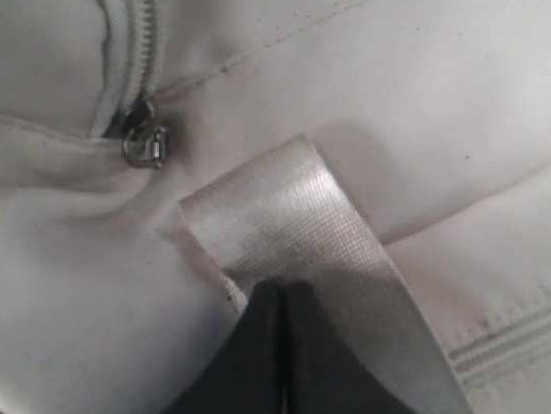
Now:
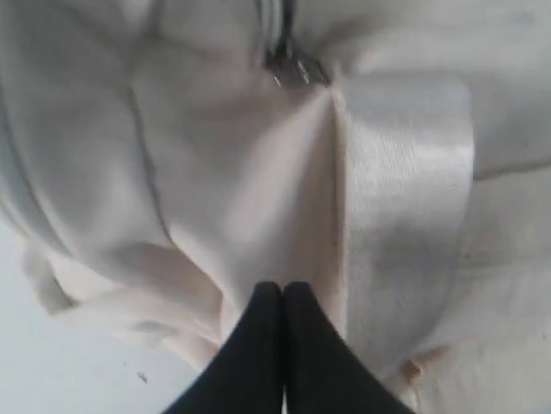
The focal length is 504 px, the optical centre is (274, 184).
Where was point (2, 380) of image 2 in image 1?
out of view
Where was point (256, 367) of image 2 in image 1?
on the gripper
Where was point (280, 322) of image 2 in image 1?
on the gripper
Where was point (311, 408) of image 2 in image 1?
on the gripper
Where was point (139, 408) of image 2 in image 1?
out of view
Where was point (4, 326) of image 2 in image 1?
out of view
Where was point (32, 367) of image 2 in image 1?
out of view
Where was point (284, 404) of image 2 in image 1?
on the gripper
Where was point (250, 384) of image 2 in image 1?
on the gripper
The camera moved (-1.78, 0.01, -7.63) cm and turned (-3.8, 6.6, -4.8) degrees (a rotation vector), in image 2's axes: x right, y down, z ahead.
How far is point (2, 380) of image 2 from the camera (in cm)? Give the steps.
Match in image 1: out of view, so can't triangulate
Estimated depth ≈ 23.7 cm
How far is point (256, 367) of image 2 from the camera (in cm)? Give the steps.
Match in image 1: it moves with the camera, so can't triangulate
Estimated depth ≈ 8.1 cm
